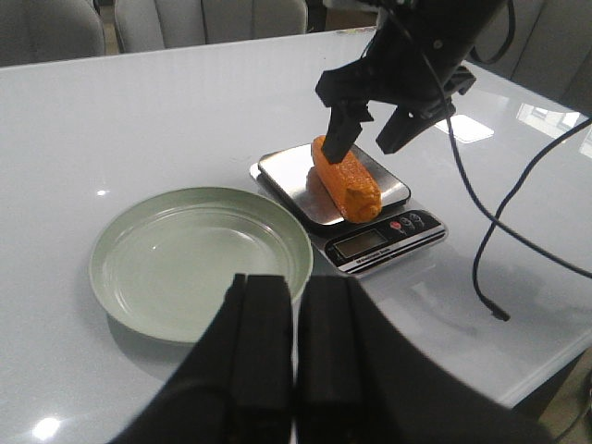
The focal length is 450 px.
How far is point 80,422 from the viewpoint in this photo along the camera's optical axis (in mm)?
317

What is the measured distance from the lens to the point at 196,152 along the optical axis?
0.60 m

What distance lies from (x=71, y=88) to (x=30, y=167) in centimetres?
22.1

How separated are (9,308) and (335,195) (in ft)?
1.00

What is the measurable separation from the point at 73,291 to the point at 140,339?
83mm

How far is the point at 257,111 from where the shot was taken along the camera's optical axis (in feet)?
2.32

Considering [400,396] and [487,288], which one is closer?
[400,396]

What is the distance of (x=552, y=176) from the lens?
63.8 centimetres

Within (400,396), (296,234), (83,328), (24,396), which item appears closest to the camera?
(400,396)

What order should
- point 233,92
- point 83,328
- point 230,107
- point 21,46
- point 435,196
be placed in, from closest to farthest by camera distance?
point 83,328
point 435,196
point 230,107
point 233,92
point 21,46

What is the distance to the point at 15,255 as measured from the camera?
0.43 meters

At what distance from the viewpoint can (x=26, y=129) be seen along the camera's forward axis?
0.61 metres

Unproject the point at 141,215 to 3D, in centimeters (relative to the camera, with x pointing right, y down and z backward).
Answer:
(-15.7, 1.4, -45.8)

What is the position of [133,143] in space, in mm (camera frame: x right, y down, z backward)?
(-216, -76, -603)

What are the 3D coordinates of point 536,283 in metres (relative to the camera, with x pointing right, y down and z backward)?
(0.246, 0.084, -0.470)

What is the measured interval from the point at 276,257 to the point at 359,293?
0.35 metres

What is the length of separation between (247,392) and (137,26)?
1.09 m

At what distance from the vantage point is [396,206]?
498 mm

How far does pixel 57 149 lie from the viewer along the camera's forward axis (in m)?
0.58

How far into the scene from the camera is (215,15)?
1.18 meters

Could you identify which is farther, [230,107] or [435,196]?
[230,107]

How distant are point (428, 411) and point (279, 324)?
35mm

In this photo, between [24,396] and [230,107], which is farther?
[230,107]
